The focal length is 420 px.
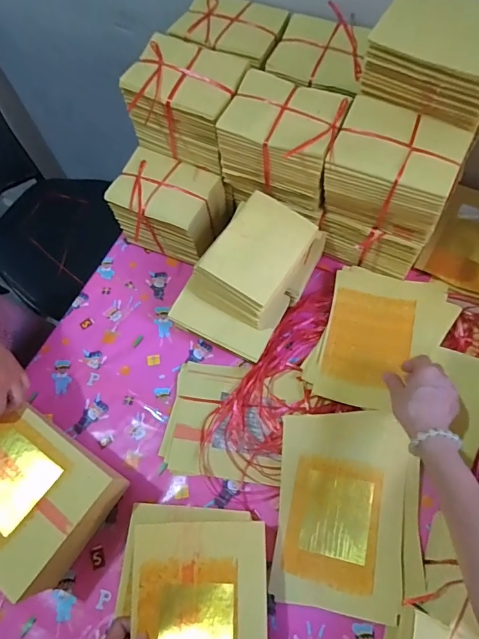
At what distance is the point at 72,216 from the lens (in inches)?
47.60

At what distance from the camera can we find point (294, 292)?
0.689 meters

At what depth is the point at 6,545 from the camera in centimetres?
49.9

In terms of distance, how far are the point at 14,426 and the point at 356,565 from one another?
0.484 meters

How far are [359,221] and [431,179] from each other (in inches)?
5.36

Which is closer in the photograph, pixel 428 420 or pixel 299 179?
pixel 428 420

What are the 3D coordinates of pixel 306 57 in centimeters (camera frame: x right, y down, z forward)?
(10.0, -39.2, 63.5)

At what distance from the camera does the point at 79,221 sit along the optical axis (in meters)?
1.207

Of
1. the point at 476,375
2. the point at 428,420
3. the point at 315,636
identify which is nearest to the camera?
the point at 428,420

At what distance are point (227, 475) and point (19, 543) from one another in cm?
27.4

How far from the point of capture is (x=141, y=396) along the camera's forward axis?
2.244ft

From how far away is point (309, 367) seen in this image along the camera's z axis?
670mm

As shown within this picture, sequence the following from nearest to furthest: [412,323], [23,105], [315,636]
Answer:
[315,636] < [412,323] < [23,105]

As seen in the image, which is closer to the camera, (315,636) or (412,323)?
(315,636)

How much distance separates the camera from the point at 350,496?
589 millimetres

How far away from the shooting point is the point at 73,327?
2.425 feet

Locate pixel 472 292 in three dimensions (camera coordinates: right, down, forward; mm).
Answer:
(394, -45, 718)

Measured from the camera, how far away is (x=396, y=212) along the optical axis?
0.600 meters

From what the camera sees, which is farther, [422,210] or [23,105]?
[23,105]

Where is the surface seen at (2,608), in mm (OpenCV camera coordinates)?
(-317, 387, 568)

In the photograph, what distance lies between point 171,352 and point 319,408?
260 mm

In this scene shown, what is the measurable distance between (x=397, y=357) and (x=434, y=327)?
76 millimetres

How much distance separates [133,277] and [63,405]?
0.250m
